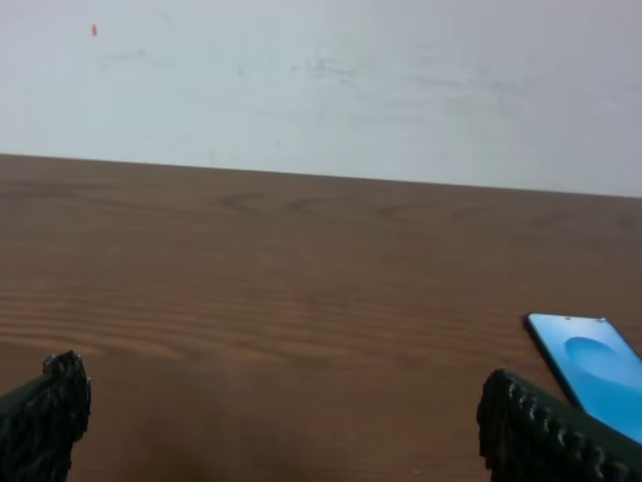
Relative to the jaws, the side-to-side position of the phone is 9.5in right.
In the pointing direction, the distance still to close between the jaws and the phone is 6.6in.
